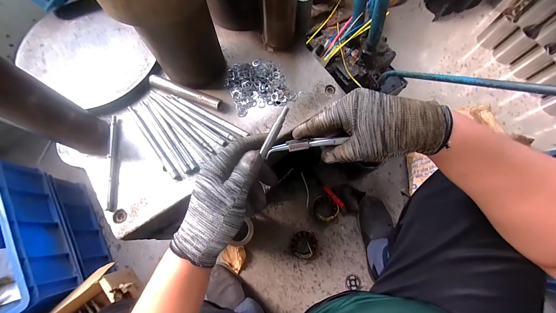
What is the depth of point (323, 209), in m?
0.759
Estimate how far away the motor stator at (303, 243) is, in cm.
74.9
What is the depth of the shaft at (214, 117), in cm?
41.6
